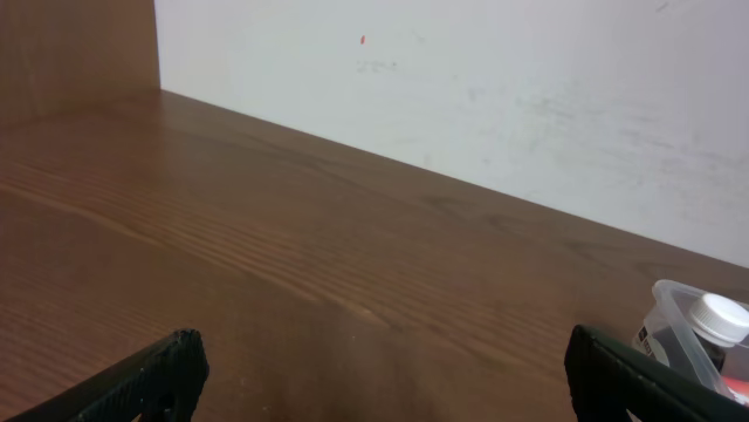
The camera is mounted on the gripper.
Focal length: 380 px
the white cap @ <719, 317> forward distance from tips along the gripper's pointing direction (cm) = 12
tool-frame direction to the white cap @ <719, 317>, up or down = down
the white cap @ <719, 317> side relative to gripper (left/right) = right
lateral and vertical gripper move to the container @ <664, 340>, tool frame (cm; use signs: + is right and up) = 21, -13
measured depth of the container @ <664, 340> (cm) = 27
